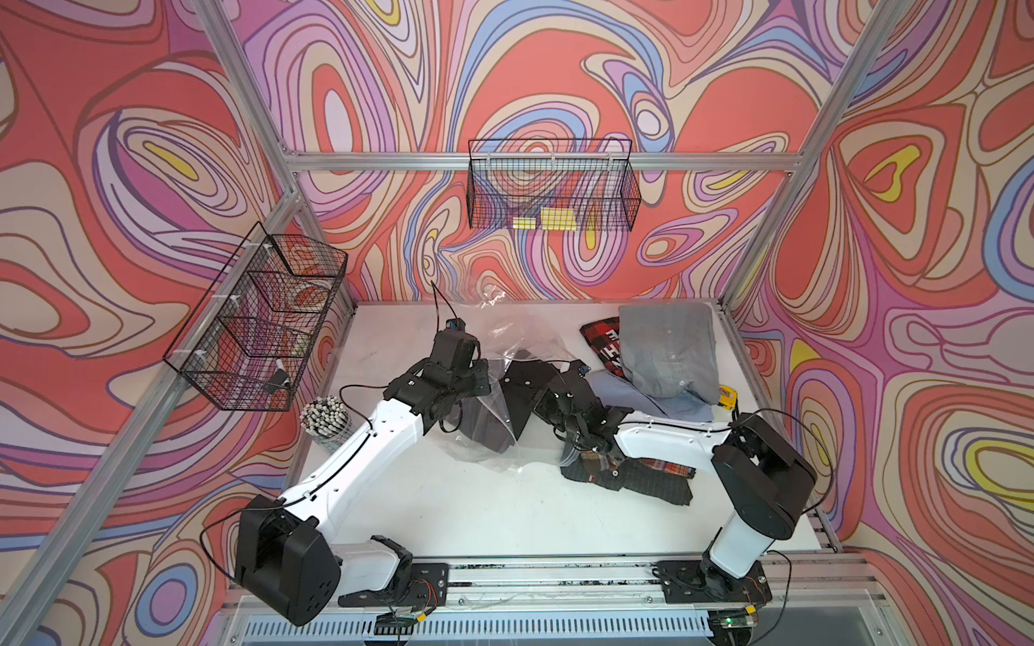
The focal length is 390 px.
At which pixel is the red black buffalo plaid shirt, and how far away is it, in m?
(603, 337), 1.088 m
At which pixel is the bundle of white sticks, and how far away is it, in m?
(327, 416), 0.769 m
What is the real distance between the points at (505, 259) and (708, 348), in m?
0.607
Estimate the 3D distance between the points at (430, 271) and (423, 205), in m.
0.215
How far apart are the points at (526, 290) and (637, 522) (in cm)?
71.8
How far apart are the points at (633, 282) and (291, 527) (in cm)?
108.4
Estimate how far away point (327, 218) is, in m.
1.039
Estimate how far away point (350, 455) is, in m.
0.467
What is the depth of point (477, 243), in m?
1.118
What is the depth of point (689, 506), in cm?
83.2
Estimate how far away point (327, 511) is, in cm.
42.0
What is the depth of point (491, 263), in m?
1.159
